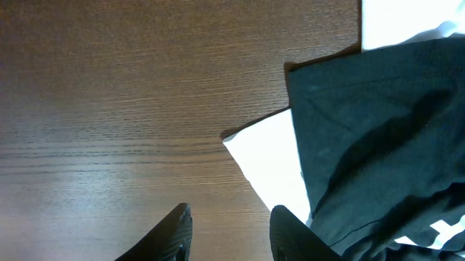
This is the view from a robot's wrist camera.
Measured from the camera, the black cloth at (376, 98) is 182 millimeters away.
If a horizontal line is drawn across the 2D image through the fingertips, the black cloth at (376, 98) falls above it.
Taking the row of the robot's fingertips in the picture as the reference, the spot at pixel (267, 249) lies below it.
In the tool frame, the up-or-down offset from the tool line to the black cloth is 17 millimeters up.
